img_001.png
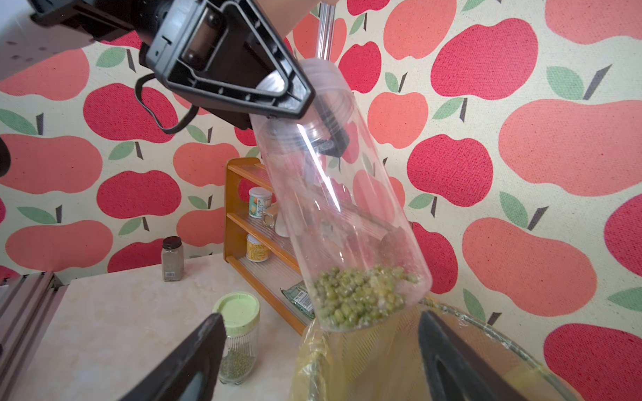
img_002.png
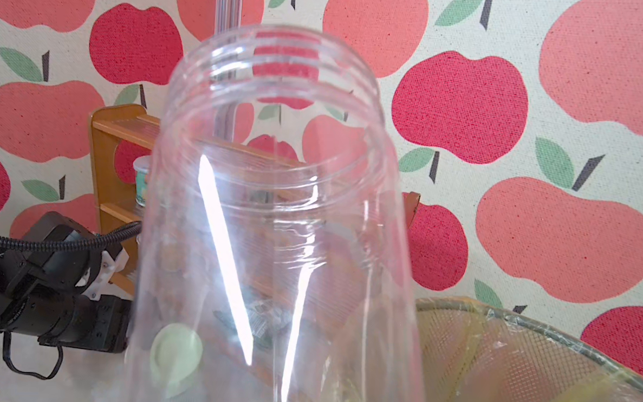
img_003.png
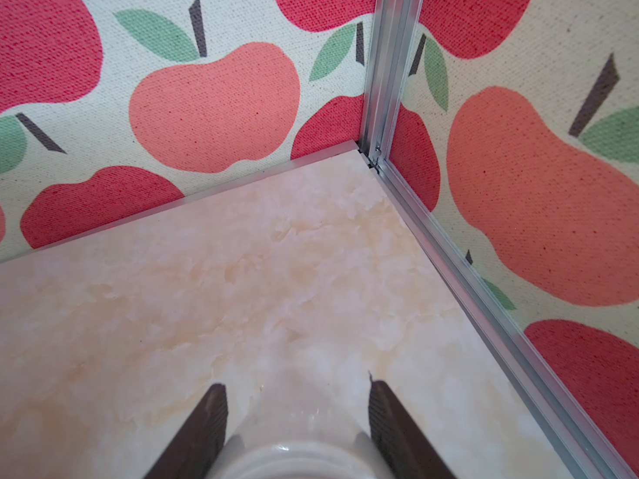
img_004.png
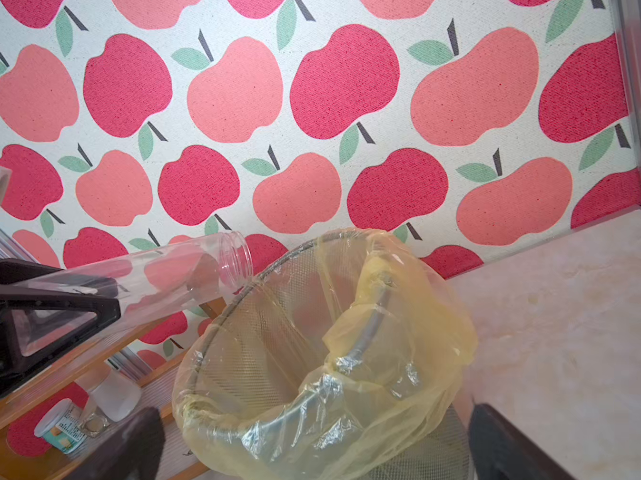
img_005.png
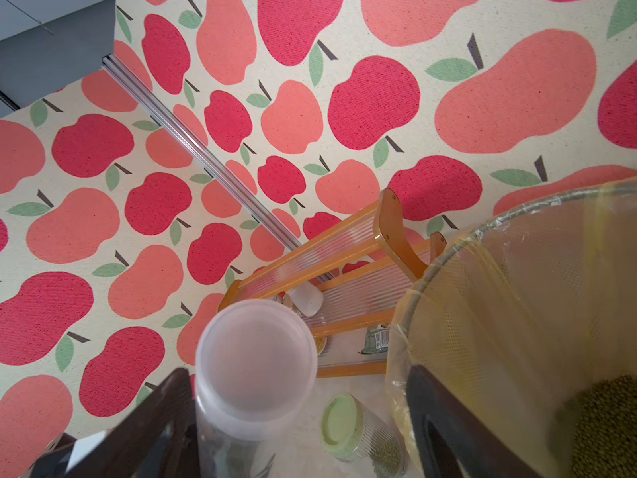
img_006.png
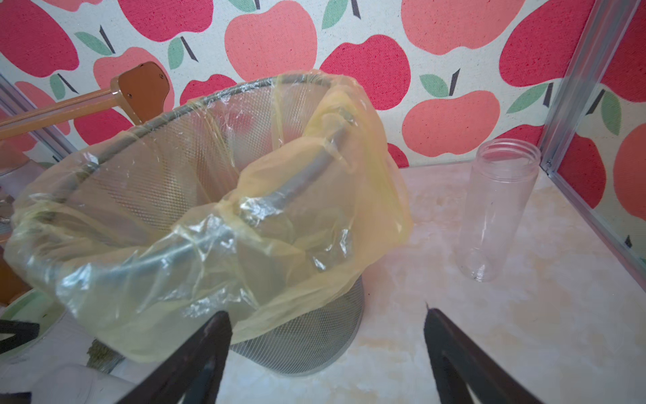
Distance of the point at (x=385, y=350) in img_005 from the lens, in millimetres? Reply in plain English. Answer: The depth of the point at (x=385, y=350) in img_005 is 591 millimeters.
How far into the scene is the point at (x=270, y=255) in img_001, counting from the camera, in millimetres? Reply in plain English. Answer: Looking through the camera, the point at (x=270, y=255) in img_001 is about 789 millimeters away.
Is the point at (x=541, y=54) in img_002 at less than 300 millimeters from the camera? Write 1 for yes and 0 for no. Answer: 0
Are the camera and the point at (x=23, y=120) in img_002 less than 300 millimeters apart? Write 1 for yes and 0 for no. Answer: 0
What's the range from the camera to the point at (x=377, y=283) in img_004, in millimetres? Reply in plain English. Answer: From where the picture was taken, the point at (x=377, y=283) in img_004 is about 252 millimeters away.
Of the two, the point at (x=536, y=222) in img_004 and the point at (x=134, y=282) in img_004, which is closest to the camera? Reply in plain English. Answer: For the point at (x=536, y=222) in img_004 versus the point at (x=134, y=282) in img_004, closer to the camera is the point at (x=134, y=282) in img_004.
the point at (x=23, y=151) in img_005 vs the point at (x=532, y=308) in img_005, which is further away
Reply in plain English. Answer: Between the point at (x=532, y=308) in img_005 and the point at (x=23, y=151) in img_005, the one that lies farther from the camera is the point at (x=23, y=151) in img_005.
